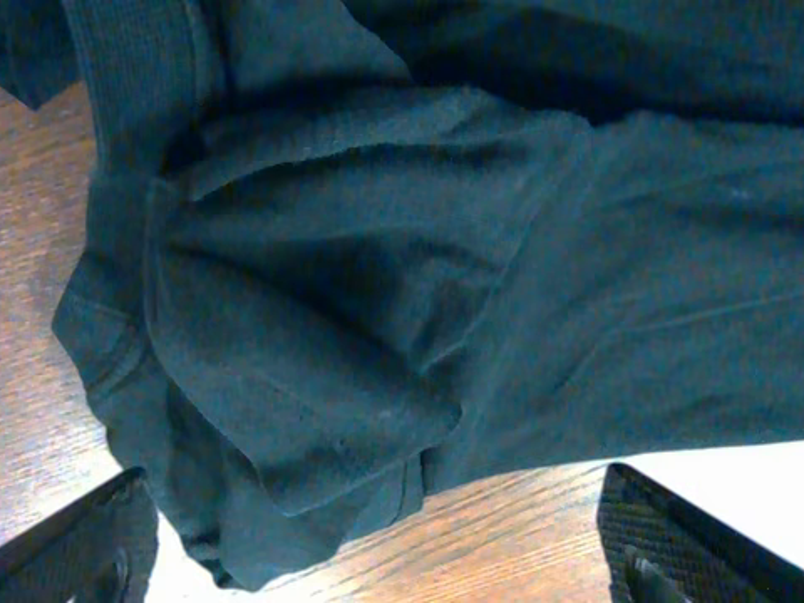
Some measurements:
Input: The fabric located at (x=501, y=233) is on the left or the right of the end effector? Answer in a sentence.
Output: To reach the fabric located at (x=501, y=233), the hand has to go right.
Input: How much further along its pointing direction must the tool tip go to reach the level of the fabric located at (x=501, y=233)? Answer in a sentence.
Output: The gripper's remaining advance to be level with the fabric located at (x=501, y=233) is 0.071 meters.
